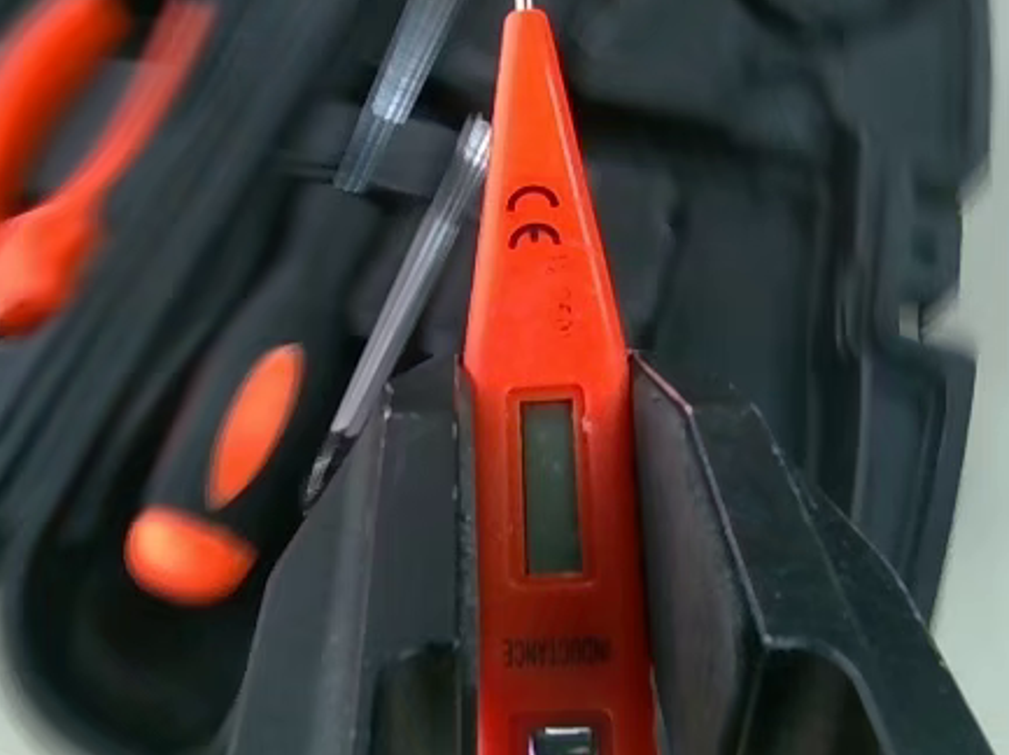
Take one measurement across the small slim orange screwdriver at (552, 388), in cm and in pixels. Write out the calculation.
Real size ≈ 1.5 cm
Endpoints: (470, 391), (628, 387)
Size in pixels = √((628 − 470)² + (391 − 387)²) = 158 px
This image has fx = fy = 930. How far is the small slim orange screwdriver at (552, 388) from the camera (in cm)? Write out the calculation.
Distance = focal length × real size ÷ size in pixels = 930 × 1.5 ÷ 158 = 8.8 cm
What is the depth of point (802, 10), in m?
0.197
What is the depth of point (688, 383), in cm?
8.6
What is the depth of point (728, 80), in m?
0.193
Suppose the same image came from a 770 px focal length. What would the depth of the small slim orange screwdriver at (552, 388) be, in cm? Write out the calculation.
Distance = focal length × real size ÷ size in pixels = 770 × 1.5 ÷ 158 = 7.3 cm
